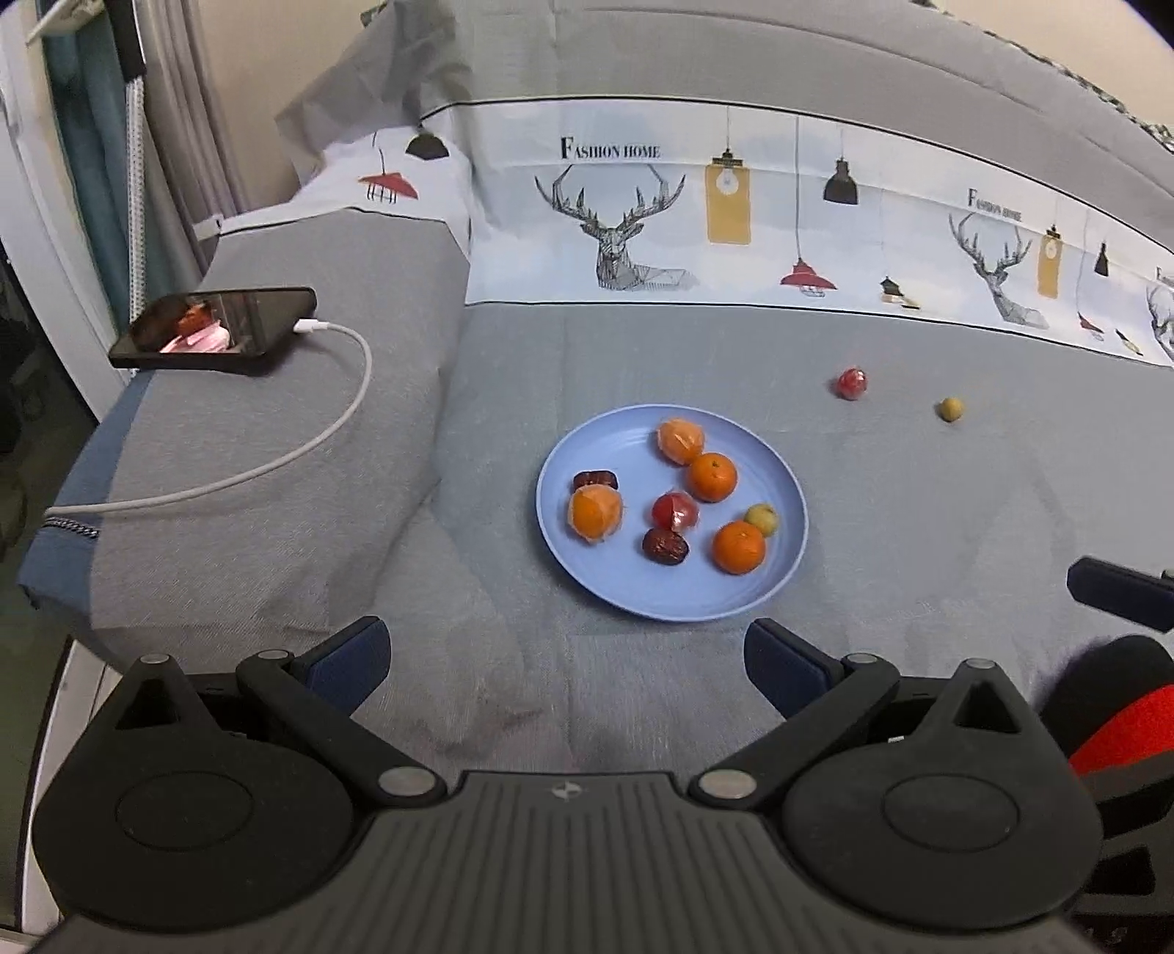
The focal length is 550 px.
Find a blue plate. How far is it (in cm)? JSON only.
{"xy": [617, 442], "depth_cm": 43.3}
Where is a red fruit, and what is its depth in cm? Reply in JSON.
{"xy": [674, 511], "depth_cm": 36.7}
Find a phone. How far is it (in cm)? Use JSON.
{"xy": [238, 329], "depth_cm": 28.0}
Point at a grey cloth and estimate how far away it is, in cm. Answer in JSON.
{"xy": [569, 41], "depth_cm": 49.1}
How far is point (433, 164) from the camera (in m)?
0.540
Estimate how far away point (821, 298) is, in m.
0.597
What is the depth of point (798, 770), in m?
0.061
